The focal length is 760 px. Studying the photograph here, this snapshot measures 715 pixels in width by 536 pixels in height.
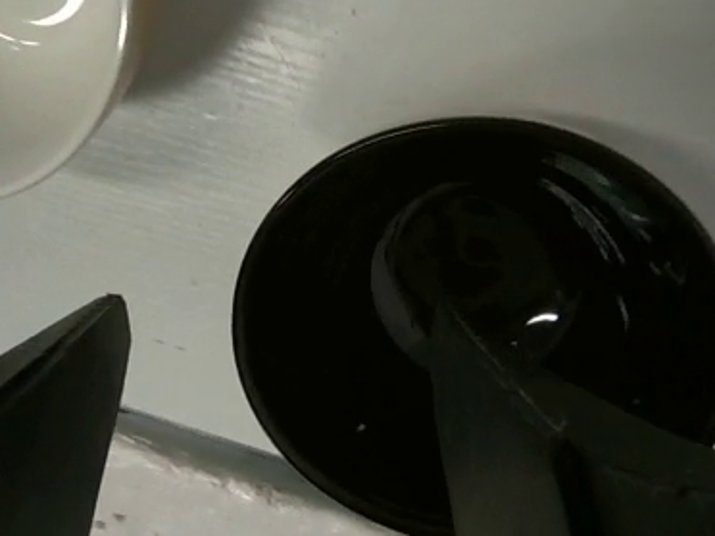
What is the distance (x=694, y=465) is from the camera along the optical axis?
0.07 meters

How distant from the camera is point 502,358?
11.3cm

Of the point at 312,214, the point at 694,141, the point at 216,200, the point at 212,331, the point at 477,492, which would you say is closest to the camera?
the point at 477,492

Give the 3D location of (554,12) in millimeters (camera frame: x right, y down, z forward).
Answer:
(49, -64, 189)

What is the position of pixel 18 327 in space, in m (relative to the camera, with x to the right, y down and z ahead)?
(-0.122, 0.021, 0.264)

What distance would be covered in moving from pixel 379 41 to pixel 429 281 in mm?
66

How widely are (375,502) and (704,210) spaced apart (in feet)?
0.38

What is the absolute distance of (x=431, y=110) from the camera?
0.20 m

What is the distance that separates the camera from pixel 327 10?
0.20m

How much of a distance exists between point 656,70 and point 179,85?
12.8 centimetres

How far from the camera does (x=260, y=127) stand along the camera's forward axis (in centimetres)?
21.5

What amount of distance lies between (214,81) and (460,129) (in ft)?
0.28

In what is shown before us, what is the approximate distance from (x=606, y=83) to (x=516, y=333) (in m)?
0.07

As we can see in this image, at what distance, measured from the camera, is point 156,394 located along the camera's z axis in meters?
0.27

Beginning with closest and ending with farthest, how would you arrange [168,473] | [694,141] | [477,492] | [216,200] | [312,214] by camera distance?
[477,492] < [312,214] < [694,141] < [216,200] < [168,473]

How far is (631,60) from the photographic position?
19.2 cm

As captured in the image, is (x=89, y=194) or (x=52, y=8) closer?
(x=52, y=8)

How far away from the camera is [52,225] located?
0.24 metres

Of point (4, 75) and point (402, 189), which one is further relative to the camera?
point (4, 75)

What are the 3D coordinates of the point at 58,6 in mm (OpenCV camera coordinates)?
(-86, -75, 207)

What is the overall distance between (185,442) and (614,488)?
0.23 metres

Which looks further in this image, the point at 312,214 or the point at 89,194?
the point at 89,194

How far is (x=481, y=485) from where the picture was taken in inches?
4.32
